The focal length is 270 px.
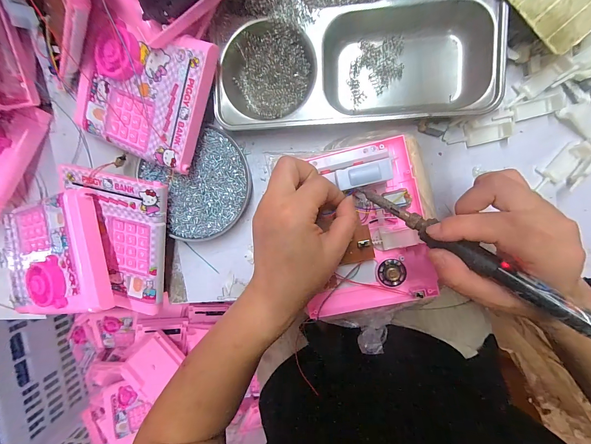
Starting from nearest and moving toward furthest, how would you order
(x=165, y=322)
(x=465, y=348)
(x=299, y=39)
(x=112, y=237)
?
(x=299, y=39)
(x=112, y=237)
(x=465, y=348)
(x=165, y=322)

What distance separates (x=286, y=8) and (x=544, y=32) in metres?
0.23

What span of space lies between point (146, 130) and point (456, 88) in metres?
0.33

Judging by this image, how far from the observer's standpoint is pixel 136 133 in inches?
11.48

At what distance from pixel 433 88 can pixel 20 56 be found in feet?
1.52

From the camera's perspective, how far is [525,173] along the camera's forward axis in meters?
0.29

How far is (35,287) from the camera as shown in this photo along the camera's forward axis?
0.927 feet

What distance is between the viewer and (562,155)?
278 mm

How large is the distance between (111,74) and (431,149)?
0.35 metres

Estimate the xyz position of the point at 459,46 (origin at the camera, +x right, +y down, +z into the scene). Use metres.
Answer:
(0.171, -0.182, 0.280)

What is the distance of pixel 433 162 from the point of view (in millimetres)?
300

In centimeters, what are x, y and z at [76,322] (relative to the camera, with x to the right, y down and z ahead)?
(-69.7, 32.1, 85.4)

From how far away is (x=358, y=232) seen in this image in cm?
27.3

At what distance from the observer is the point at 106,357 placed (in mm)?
852

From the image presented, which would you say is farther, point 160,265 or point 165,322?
point 165,322

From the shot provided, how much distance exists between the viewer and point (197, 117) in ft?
0.90

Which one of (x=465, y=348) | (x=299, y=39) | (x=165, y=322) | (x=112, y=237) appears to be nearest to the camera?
(x=299, y=39)

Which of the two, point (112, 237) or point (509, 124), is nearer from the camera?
point (509, 124)

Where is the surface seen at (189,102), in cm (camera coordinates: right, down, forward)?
(-10.4, -11.8, 26.4)

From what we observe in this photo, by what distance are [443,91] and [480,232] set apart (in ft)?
0.64

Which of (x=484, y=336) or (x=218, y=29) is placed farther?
(x=484, y=336)

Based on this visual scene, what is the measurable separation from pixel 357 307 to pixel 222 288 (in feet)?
0.56

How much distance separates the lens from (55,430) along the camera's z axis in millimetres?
866
